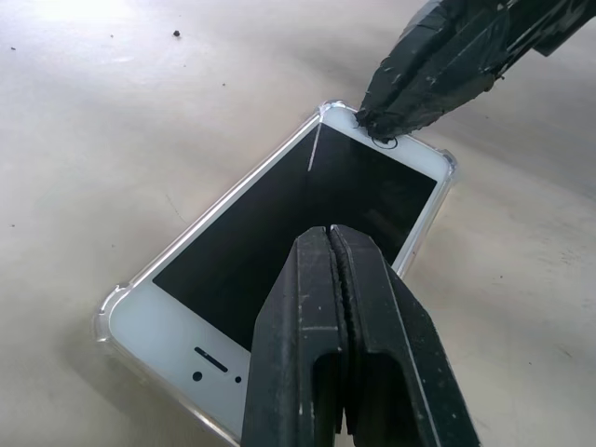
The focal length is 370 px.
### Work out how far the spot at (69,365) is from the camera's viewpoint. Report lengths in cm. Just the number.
8.9

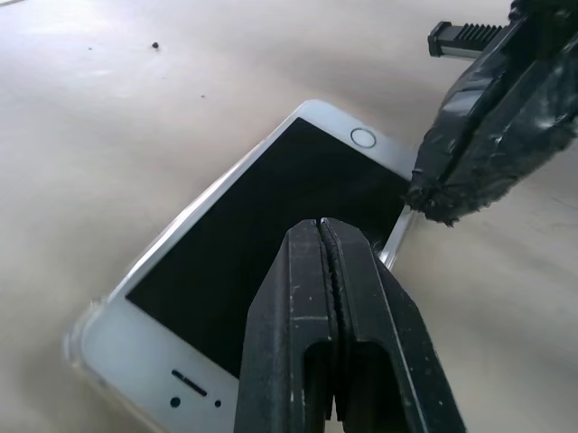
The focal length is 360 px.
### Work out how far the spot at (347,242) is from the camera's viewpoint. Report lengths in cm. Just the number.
7.5

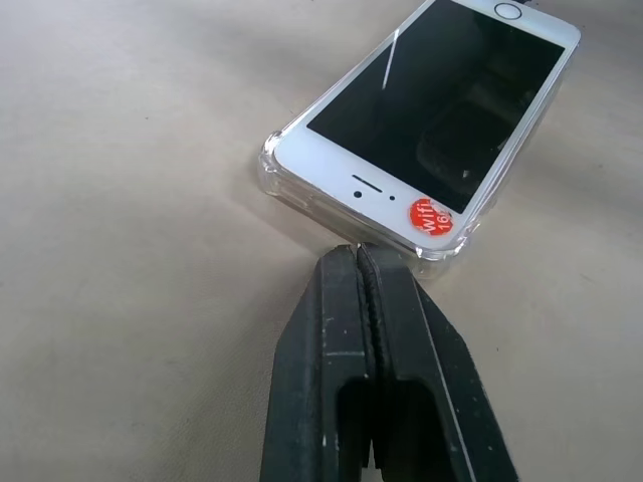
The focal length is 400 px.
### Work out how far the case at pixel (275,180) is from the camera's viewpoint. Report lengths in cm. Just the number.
11.0

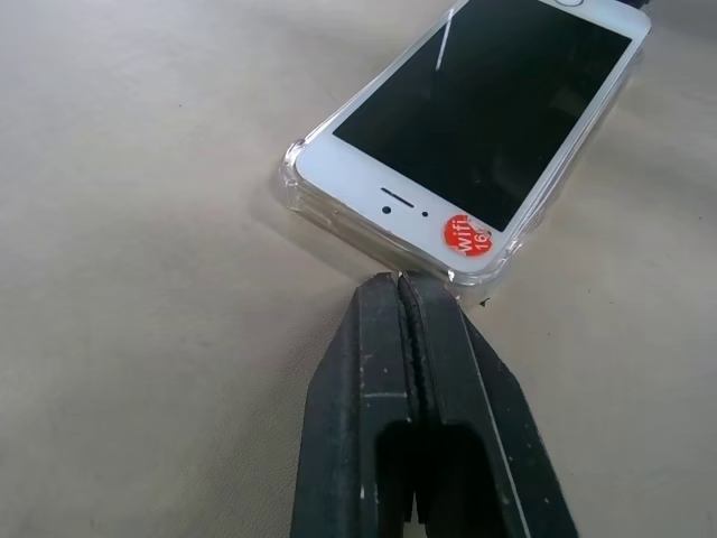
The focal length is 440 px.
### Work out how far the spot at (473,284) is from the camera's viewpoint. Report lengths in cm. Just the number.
9.8

